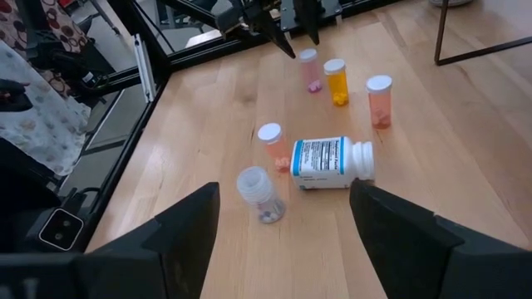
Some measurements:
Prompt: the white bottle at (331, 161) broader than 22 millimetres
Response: Yes.

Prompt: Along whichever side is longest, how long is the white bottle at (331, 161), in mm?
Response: 81 millimetres.

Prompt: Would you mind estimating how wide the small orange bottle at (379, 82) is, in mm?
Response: 22 millimetres.

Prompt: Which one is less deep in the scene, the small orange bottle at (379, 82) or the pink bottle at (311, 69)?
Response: The small orange bottle.

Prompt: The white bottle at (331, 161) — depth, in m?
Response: 0.270 metres.

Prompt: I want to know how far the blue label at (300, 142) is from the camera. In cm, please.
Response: 30.3 centimetres.

